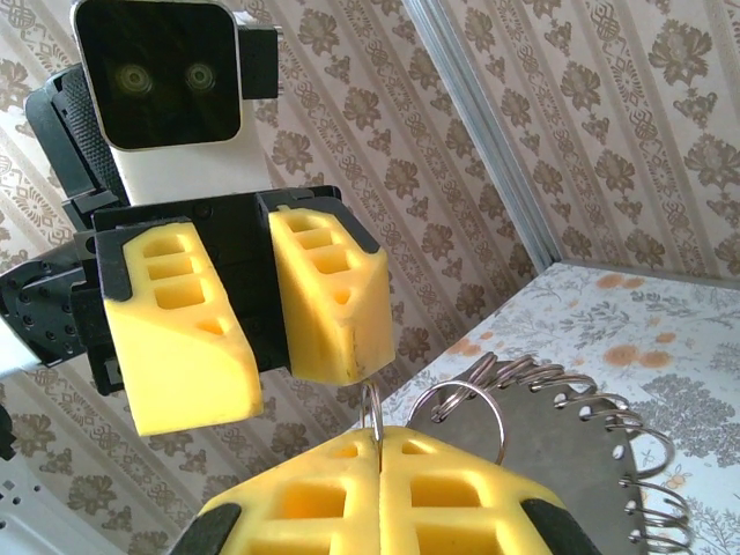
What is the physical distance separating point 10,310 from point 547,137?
730 mm

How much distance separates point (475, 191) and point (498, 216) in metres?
0.072

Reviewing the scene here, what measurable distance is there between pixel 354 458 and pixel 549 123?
746mm

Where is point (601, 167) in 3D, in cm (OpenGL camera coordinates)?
(34.4, 16.6, -67.6)

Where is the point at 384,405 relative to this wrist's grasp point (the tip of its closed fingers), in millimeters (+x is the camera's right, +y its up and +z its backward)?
(18, -181, -669)

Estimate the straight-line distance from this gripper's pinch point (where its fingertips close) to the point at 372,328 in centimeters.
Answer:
2.9

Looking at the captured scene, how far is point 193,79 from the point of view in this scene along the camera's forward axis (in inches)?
5.29

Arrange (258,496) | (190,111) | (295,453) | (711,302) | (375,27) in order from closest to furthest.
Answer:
(258,496) < (190,111) < (711,302) < (375,27) < (295,453)

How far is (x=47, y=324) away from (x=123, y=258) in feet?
0.531

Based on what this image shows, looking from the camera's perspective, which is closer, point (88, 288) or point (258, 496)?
point (258, 496)

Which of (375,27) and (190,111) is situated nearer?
(190,111)

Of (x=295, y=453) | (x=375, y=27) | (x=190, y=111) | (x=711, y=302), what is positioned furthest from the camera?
(x=295, y=453)

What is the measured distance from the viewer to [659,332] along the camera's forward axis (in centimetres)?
56.8

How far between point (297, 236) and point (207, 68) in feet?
0.190

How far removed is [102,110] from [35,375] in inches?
27.24

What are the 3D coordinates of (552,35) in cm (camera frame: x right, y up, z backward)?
(24.3, 32.9, -60.8)

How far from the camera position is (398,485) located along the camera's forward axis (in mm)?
68

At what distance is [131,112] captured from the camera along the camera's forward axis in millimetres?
131

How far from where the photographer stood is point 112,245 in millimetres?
122

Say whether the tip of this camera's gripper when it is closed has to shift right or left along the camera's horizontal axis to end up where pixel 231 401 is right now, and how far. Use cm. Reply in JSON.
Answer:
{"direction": "left", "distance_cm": 3.0}

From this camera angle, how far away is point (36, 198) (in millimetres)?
623

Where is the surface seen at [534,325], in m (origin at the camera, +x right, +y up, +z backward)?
(0.261, -0.078, -0.728)

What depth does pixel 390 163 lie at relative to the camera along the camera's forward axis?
0.790 m

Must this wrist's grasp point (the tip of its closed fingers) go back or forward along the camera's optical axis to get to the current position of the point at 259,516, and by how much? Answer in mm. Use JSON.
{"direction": "back", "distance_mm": 33}

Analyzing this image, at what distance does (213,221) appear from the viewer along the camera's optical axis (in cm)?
15.4

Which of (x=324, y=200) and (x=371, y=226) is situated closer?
(x=324, y=200)

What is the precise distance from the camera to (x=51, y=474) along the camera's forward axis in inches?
26.53
